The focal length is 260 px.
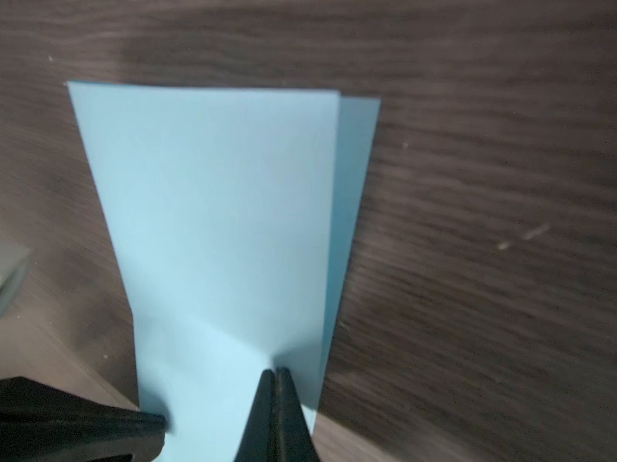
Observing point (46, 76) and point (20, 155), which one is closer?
point (46, 76)

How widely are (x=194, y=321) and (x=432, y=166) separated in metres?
0.10

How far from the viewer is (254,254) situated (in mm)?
81

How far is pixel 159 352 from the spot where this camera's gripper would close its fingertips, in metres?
0.07

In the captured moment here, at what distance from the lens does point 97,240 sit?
0.12 metres

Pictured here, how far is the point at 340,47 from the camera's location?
0.06 metres

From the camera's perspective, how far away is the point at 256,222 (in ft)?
0.25

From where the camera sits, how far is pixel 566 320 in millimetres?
59

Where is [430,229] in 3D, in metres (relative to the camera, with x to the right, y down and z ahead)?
(0.028, 0.000, 0.064)

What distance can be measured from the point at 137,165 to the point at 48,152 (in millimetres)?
81

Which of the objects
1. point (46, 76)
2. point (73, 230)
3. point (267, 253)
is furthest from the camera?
point (73, 230)

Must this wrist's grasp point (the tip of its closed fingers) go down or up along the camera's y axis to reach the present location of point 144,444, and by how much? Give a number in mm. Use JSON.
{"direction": "down", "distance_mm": 53}

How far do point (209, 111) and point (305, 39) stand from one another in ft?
0.10

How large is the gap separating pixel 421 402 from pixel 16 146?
0.744 ft

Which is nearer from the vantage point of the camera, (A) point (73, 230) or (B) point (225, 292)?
(B) point (225, 292)

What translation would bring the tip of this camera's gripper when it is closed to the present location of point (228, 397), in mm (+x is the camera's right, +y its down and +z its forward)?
(-23, 14, 11)

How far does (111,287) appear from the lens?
12.5cm

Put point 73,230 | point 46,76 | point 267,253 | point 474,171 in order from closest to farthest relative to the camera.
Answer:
point 474,171 < point 267,253 < point 46,76 < point 73,230

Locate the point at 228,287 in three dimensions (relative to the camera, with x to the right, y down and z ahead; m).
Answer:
(-0.029, 0.019, 0.088)

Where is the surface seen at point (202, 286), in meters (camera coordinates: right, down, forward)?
(-0.040, 0.019, 0.092)

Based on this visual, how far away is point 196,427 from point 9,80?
0.629 feet

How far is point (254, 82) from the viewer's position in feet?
0.23

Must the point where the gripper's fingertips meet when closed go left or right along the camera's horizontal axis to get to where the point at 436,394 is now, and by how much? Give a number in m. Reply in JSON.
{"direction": "right", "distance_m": 0.045}

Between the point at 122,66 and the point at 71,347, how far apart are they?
7.47 inches

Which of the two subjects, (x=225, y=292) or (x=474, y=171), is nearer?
(x=474, y=171)

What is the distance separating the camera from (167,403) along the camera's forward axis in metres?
0.13

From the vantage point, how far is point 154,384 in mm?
127
